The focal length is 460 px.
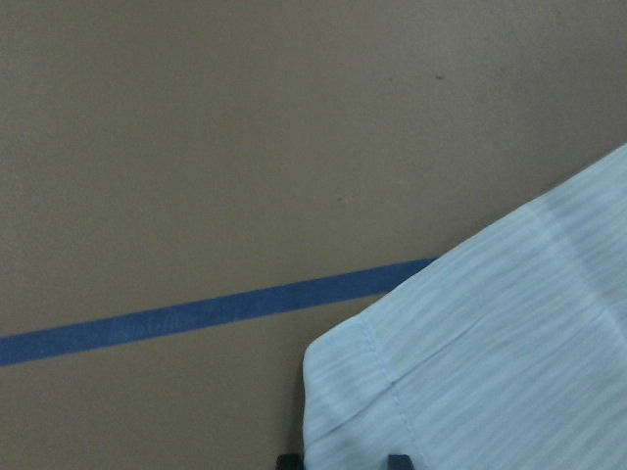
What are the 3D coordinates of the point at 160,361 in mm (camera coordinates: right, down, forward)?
(-54, 43, 159)

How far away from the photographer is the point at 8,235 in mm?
167

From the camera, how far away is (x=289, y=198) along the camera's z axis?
0.579 ft

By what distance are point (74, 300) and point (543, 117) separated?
19.8 centimetres

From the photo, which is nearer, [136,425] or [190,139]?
[136,425]

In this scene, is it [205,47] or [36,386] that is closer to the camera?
[36,386]

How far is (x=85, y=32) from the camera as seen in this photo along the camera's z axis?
0.622 ft

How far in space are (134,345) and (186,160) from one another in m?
0.072

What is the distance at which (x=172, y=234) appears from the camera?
0.559ft

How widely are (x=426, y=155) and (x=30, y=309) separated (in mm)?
159

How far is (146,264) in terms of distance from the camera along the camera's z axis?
0.167 m

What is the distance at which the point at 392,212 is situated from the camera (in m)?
0.177

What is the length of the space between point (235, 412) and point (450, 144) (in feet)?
0.431

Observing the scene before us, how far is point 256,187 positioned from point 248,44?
64mm

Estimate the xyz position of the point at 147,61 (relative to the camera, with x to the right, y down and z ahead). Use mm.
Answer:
(-69, -73, 188)

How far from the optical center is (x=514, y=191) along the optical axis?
0.182 meters

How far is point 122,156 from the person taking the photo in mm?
177

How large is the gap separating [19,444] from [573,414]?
189 millimetres

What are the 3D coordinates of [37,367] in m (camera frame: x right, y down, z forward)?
(-0.095, 0.045, 0.157)

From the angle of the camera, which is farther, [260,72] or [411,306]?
[260,72]

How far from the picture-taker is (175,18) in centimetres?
19.3
